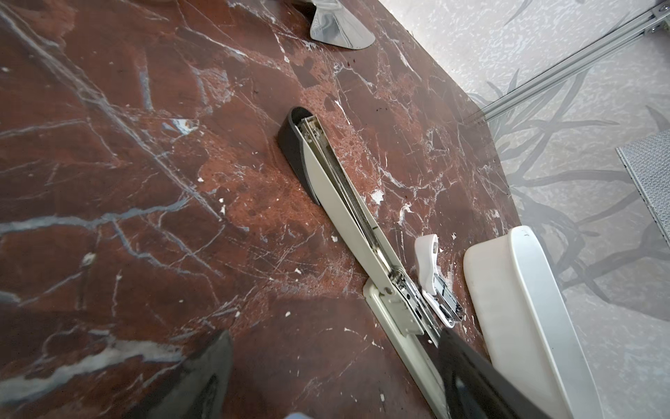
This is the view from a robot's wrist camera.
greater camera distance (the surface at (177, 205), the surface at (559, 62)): the surface at (559, 62)
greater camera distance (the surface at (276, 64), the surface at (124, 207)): the surface at (276, 64)
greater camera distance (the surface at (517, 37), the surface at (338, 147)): the surface at (517, 37)
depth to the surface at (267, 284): 144 millimeters
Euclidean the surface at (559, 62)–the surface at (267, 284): 890 millimeters
